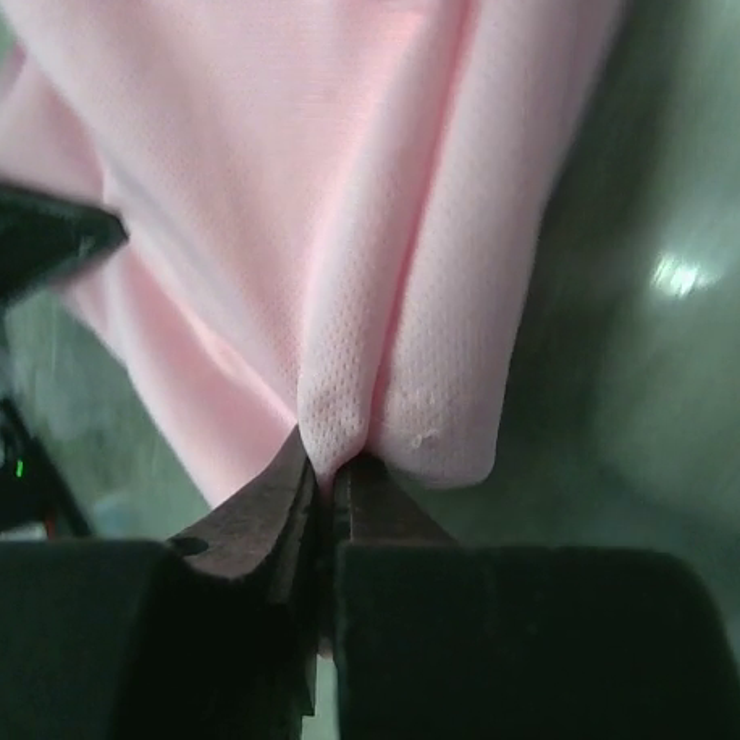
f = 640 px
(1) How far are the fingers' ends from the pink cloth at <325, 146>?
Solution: 6.3 centimetres
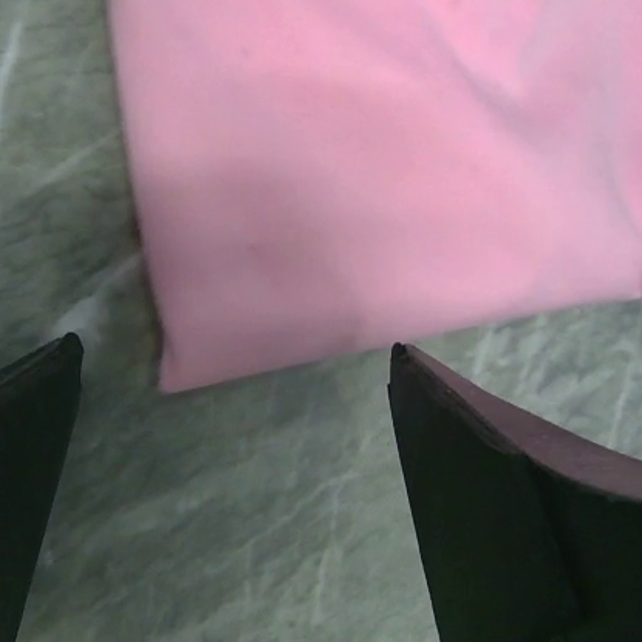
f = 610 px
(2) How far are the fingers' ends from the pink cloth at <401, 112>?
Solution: 9.7 centimetres
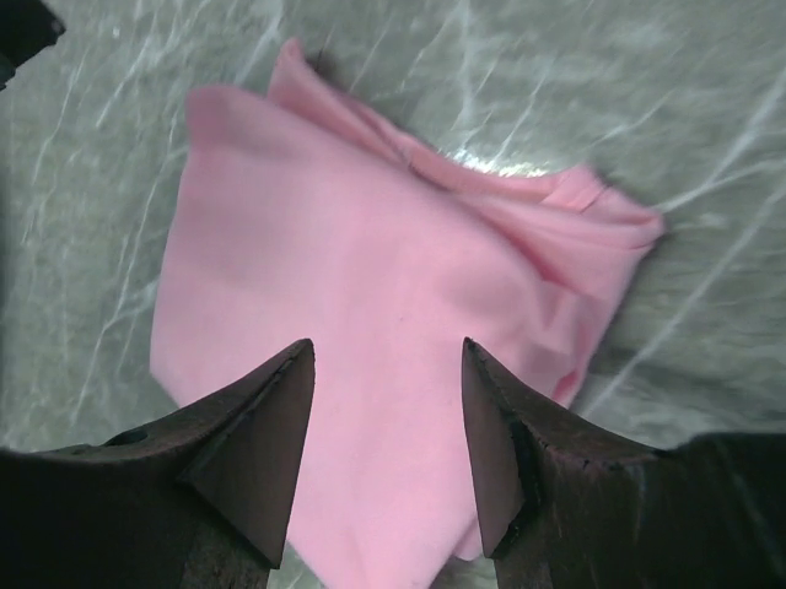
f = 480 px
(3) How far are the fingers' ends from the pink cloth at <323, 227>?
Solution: 9.9 centimetres
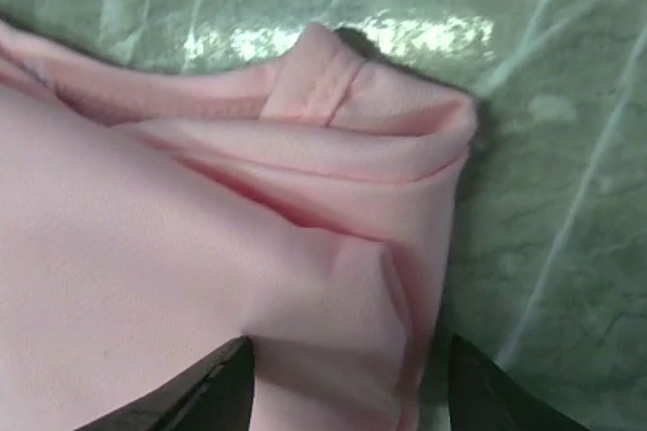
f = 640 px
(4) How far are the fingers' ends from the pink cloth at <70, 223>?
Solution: 7.4 centimetres
